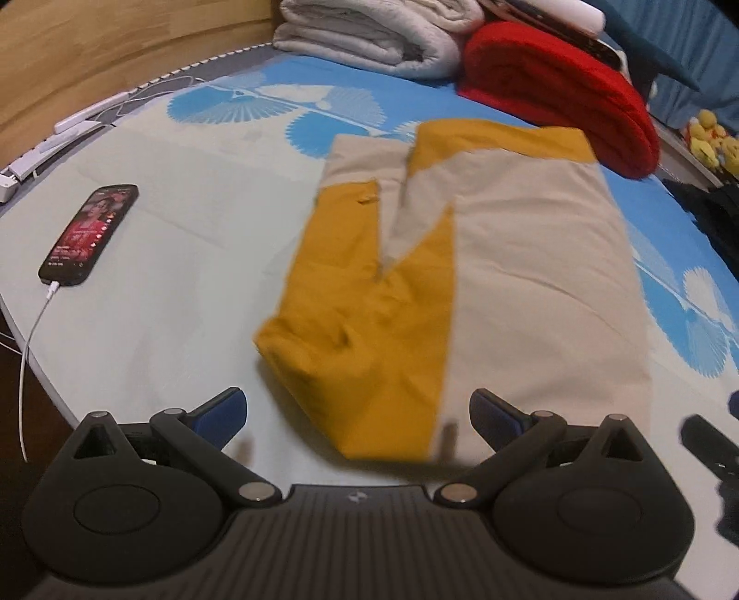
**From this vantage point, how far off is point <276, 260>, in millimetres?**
It's 314 mm away.

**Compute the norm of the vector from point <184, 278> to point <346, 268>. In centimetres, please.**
approx 15.6 cm

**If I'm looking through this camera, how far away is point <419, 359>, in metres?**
0.202 m or so.

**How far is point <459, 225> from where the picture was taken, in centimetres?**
Roughly 25.1 cm.

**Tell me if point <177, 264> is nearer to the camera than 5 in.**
no

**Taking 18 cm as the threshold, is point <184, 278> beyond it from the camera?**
yes

